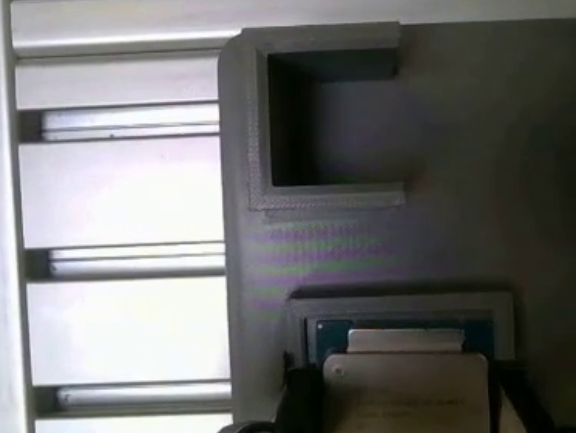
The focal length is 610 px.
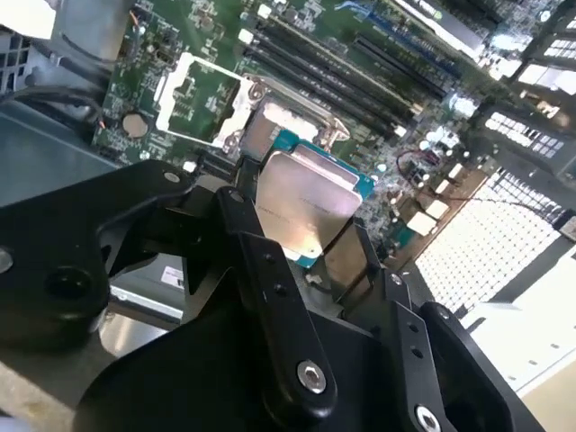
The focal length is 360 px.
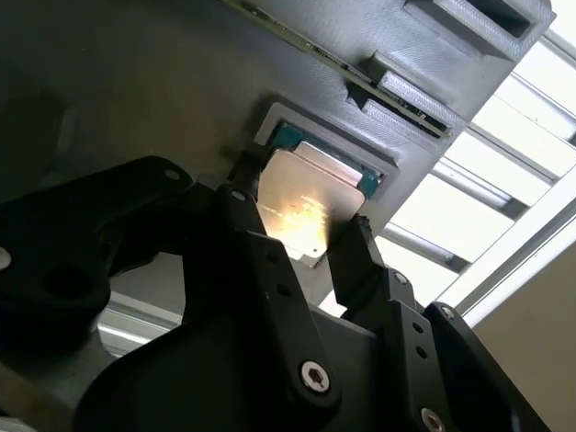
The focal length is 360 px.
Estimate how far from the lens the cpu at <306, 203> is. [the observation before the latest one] 14.0 cm from the camera.
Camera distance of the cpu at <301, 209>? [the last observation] Roughly 14.8 cm.
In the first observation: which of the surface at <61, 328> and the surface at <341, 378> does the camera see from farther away The surface at <61, 328> is further away.
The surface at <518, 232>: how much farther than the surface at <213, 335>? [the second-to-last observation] 17.8 cm behind.
